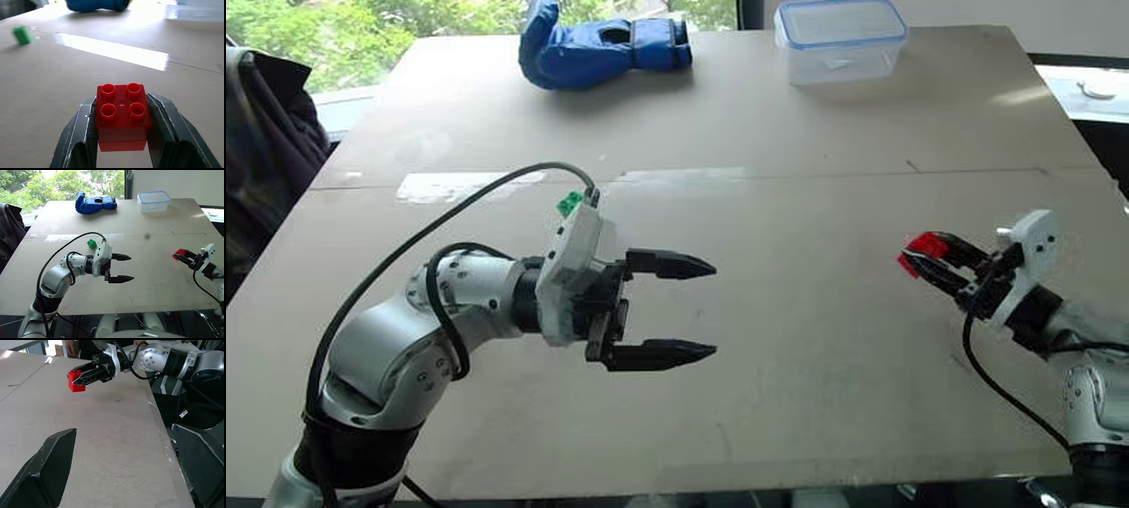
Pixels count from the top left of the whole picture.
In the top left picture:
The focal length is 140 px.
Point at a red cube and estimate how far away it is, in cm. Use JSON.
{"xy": [122, 116], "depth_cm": 7.5}
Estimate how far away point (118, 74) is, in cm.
23.8
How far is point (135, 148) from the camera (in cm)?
8.7
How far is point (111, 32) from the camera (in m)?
0.386
